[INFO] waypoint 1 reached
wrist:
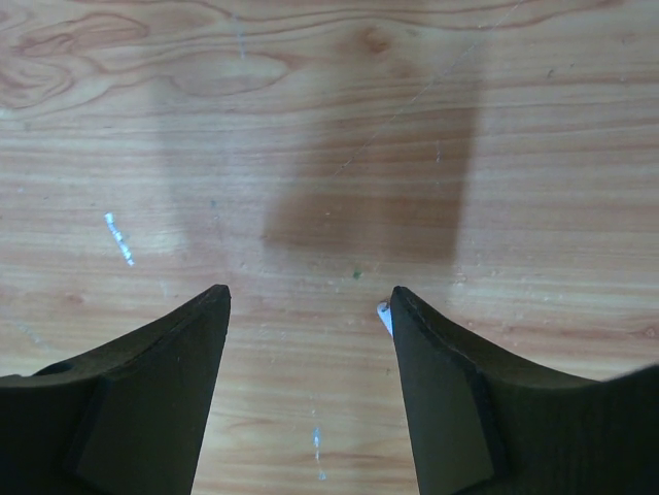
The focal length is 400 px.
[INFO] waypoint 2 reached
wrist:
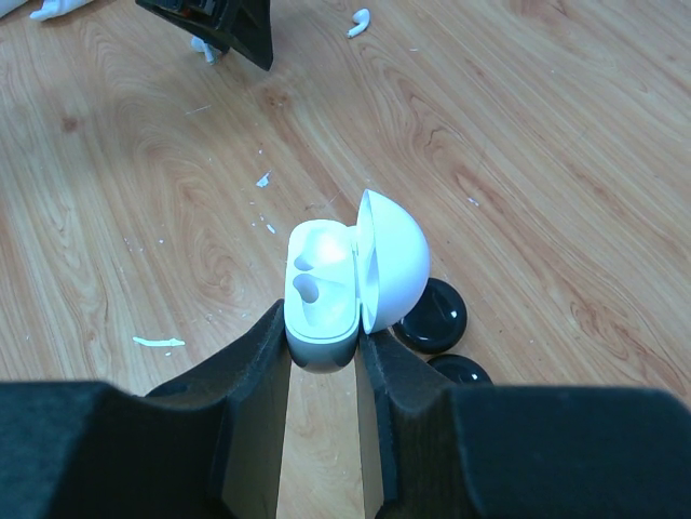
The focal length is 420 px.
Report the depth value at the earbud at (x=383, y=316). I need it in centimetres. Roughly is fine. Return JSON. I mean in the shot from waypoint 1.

{"value_cm": 18}

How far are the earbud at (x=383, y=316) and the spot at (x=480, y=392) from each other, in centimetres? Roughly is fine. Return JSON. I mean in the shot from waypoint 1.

{"value_cm": 11}

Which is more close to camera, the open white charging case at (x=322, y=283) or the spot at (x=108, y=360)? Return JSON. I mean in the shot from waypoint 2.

{"value": "open white charging case at (x=322, y=283)"}

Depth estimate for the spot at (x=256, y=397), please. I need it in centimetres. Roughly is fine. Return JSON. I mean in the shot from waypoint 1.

{"value_cm": 21}

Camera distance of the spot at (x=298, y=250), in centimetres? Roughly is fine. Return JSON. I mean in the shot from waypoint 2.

{"value_cm": 13}

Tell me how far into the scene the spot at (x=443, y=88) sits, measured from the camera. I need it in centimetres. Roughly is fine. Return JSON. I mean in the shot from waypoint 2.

{"value_cm": 36}

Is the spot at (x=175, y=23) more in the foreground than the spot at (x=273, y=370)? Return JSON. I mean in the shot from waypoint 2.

{"value": false}

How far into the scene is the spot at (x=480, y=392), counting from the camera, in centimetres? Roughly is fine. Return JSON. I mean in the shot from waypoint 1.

{"value_cm": 7}

